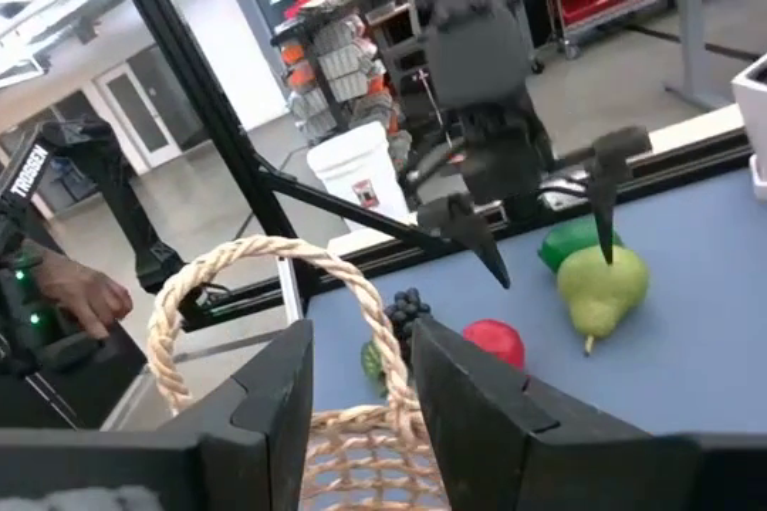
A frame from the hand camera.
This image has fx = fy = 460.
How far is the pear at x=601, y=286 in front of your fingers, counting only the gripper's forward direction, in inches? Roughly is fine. 12 in forward.
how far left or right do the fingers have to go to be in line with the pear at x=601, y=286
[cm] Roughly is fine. For the pear at x=601, y=286: 27 cm right.
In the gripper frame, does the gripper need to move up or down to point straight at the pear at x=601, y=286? Go down.
